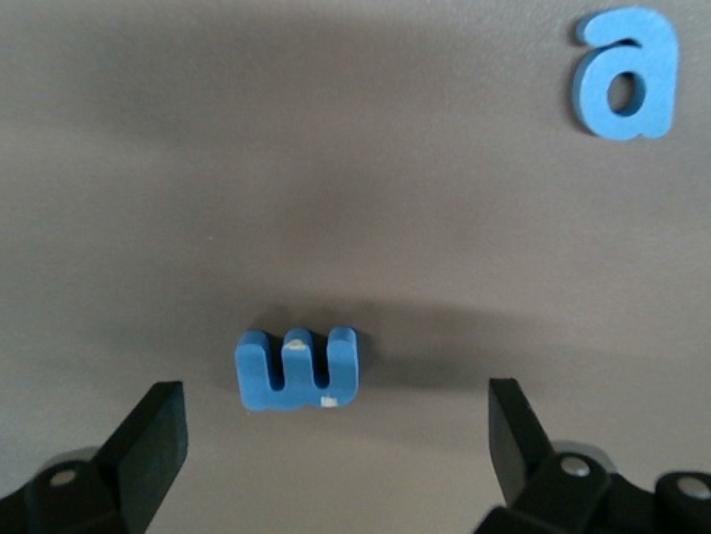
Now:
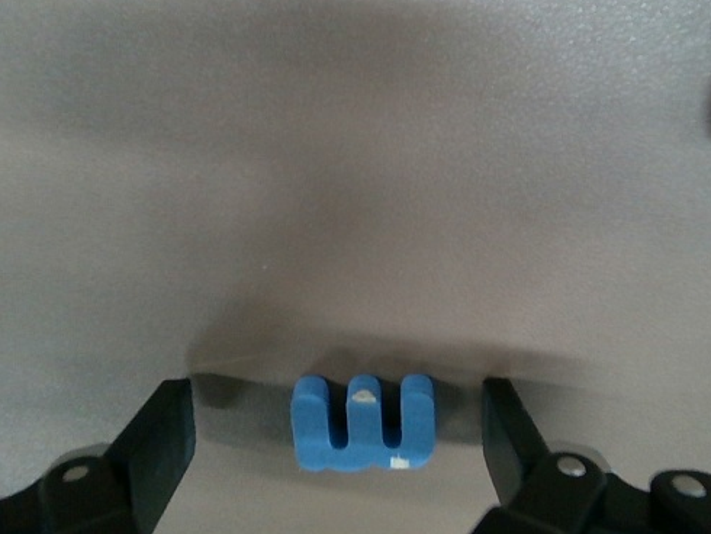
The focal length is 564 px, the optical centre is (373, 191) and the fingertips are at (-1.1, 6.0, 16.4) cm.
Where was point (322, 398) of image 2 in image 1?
[262, 348]
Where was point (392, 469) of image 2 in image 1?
[323, 407]
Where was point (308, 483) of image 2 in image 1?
[253, 421]
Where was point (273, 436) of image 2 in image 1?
[223, 381]
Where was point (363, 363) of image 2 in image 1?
[297, 317]
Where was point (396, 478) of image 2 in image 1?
[328, 413]
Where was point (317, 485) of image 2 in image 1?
[261, 422]
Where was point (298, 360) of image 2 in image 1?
[243, 316]
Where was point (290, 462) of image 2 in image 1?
[237, 403]
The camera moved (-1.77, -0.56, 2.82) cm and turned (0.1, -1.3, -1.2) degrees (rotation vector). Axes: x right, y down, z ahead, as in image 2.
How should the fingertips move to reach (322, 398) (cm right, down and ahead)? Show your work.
In image 1: (262, 348)
Lens distortion: small
Without the rotation = (262, 348) rotated by (-0.1, 1.3, 1.2) degrees = (272, 346)
Disparity in y = 346 − 398 = -52 px
Pixels from centre = 346 − 191 = 155 px
Depth = (focal length × move down − pixels from centre × move ahead) ÷ disparity = (564 × (-0.56) − 155 × 2.82) ÷ (-52) = (-315.84 − 437.1) ÷ (-52) = -752.94 ÷ (-52) = 14.5 cm
Right of the camera = (x − centre x) × depth ÷ focal length = (322 − 373) × 14.5 ÷ 564 = -1.3 cm
Down from the camera = (y − centre y) × depth ÷ focal length = (398 − 191) × 14.5 ÷ 564 = 5.3 cm
Offset = (right, down, depth) − fingertips = (-1.3, 5.3, 14.5) − (-1.1, 6.0, 16.4) = (-0.2, -0.7, -1.9) cm
Between the fingers? yes
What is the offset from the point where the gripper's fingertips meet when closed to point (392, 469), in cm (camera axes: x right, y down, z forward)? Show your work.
In image 1: (323, 407)
Lens distortion: small
Without the rotation = (323, 407) rotated by (-0.1, 1.3, 1.2) degrees = (331, 407)
Disparity in y = 407 − 469 = -62 px
Pixels from centre = 407 − 191 = 216 px
Depth = (focal length × move down − pixels from centre × move ahead) ÷ disparity = (564 × (-0.56) − 216 × 2.82) ÷ (-62) = (-315.84 − 609.12) ÷ (-62) = -924.96 ÷ (-62) = 14.9 cm
Right of the camera = (x − centre x) × depth ÷ focal length = (392 − 373) × 14.9 ÷ 564 = 0.5 cm
Down from the camera = (y − centre y) × depth ÷ focal length = (469 − 191) × 14.9 ÷ 564 = 7.3 cm
Offset = (right, down, depth) − fingertips = (0.5, 7.3, 14.9) − (-1.1, 6.0, 16.4) = (1.6, 1.3, -1.5) cm
Between the fingers? maybe
